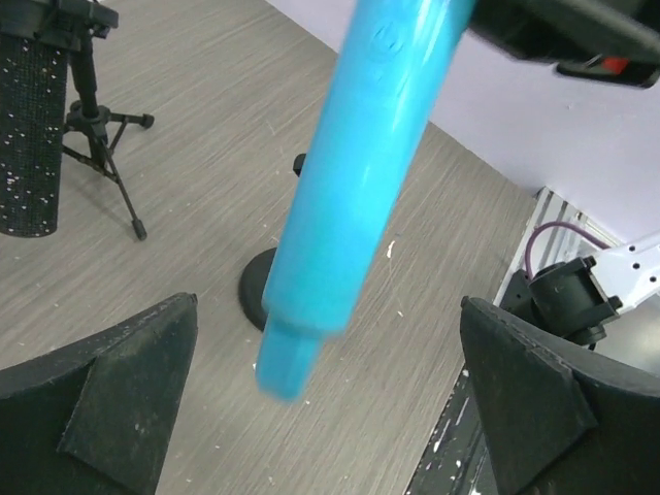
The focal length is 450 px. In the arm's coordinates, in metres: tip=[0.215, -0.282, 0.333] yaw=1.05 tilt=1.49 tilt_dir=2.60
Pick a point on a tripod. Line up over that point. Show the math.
Tripod: at (90, 116)
Going straight down, the gripper lands at: (327, 303)
Gap right in the picture ≈ -0.177 m
Gap up in the picture ≈ 0.275 m
Picture right, in the arm's axes = (cos(yaw), sin(yaw)) = (cos(1.05), sin(1.05)) = (0.498, 0.867)
Picture up, in the arm's axes = (-sin(yaw), cos(yaw)) = (-0.867, 0.498)
Move = gap right × picture right + gap up × picture up = -0.177 × (0.498, 0.867) + 0.275 × (-0.867, 0.498) = (-0.327, -0.017) m
Target = tip + move = (0.215, -0.282) + (-0.327, -0.017) = (-0.112, -0.299) m
Distance to move = √((-0.327)² + (-0.017)²) = 0.327 m
Lined up before the move (within 0.02 m)? 0.327 ≥ 0.02, so no
